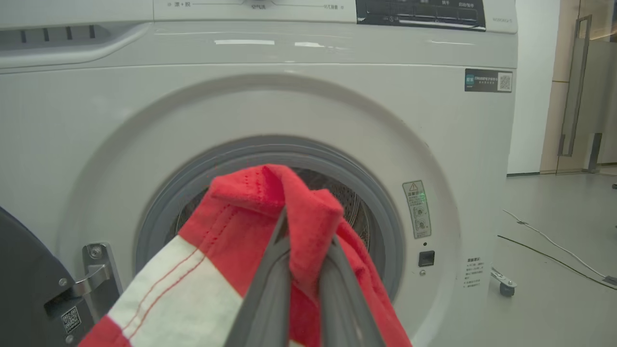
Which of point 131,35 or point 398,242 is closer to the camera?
point 131,35

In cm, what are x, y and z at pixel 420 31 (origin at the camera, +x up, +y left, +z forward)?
(14.5, -11.5, 23.8)

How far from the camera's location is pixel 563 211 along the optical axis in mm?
1593

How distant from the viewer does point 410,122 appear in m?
0.252

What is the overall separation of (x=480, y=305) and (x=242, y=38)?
0.437m

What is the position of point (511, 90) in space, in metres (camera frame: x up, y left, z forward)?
(0.092, -0.232, 0.261)

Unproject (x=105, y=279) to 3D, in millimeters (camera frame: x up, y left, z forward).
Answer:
(-115, 215, 236)

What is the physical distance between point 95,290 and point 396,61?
0.395 meters

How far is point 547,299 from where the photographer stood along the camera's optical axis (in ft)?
2.673

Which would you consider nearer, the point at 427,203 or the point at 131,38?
the point at 131,38

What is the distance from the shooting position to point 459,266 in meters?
0.290

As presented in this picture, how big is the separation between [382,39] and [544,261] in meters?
1.424

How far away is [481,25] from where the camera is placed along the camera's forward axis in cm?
24.6

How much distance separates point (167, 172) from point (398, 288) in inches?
12.18

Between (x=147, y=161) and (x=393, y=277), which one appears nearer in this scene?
(x=147, y=161)

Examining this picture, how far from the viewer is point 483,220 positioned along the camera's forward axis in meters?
0.282

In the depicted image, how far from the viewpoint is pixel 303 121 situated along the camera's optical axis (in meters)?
0.243

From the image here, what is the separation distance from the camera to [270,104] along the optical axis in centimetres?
23.5

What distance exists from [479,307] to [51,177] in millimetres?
515

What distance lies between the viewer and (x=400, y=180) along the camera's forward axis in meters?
0.273

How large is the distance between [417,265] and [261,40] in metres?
0.318
